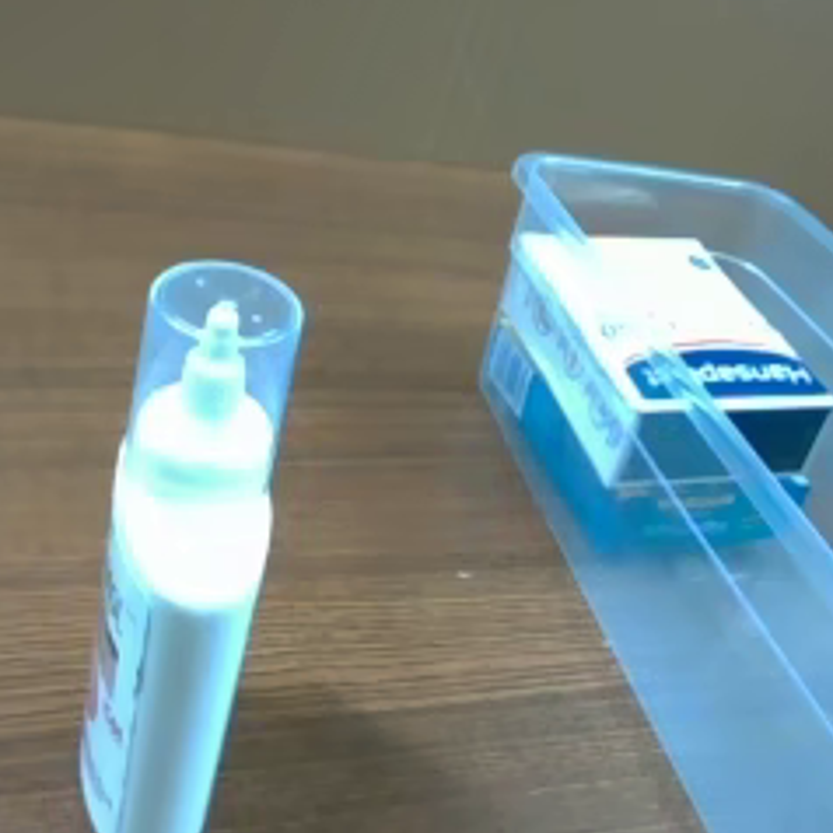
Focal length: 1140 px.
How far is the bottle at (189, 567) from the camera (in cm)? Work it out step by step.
Physical size ≈ 2.9 cm
Edges: (110, 555), (259, 578)
Apparent size = sqrt((259 - 110)^2 + (578 - 555)^2) = 151 px
Distance from the camera = focal length * physical size / apparent size = 1140 * 2.9 / 151 = 21.9 cm
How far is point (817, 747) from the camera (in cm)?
26.7
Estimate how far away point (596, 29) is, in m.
0.656
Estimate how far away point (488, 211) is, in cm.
63.6
